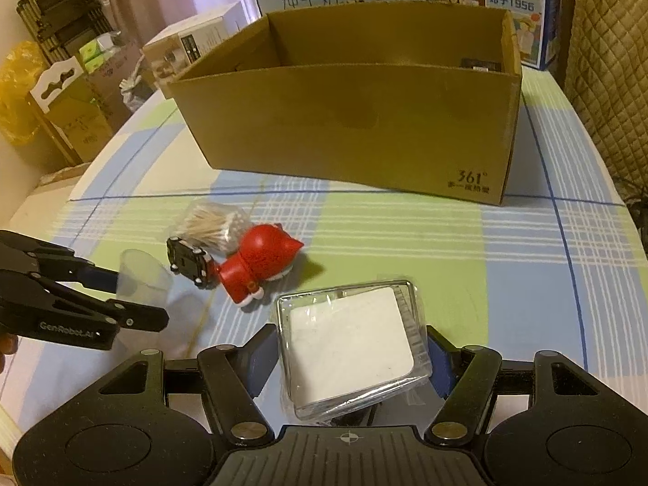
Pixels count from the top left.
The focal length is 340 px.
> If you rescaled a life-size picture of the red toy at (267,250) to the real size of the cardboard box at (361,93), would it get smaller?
No.
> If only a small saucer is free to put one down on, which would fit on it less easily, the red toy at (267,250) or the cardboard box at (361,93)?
The cardboard box.
